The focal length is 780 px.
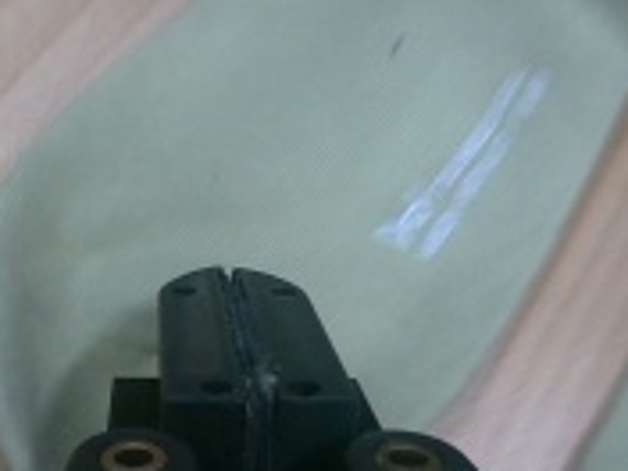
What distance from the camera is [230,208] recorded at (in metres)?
0.130

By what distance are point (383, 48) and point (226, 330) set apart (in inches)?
3.31

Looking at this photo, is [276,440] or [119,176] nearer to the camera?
[276,440]

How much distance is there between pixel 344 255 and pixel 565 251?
0.127 ft

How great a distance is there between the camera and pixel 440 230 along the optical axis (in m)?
0.139

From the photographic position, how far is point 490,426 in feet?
0.404

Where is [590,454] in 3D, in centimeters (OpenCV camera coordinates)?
(4.1, 3.3, 12.5)

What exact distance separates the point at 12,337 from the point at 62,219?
2.0cm

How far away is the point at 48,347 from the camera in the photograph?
0.098 metres

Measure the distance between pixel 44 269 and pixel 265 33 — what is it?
66 millimetres

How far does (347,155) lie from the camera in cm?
14.2

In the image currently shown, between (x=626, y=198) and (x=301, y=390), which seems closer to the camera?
(x=301, y=390)

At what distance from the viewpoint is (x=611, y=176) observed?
6.04 inches

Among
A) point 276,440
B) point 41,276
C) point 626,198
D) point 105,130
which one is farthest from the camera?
point 626,198

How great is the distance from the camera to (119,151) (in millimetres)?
130

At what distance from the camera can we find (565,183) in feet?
0.493

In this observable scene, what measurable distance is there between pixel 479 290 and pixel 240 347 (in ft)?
0.199

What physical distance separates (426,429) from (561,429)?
0.022m

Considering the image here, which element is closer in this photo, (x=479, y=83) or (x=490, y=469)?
(x=490, y=469)

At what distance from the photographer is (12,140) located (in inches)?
5.02

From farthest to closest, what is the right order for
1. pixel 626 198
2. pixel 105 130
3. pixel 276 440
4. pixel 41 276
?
1. pixel 626 198
2. pixel 105 130
3. pixel 41 276
4. pixel 276 440

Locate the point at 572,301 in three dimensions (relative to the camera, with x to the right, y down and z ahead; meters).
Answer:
(0.041, 0.011, 0.138)

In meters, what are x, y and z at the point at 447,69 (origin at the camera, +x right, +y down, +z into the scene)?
(0.024, -0.031, 0.158)
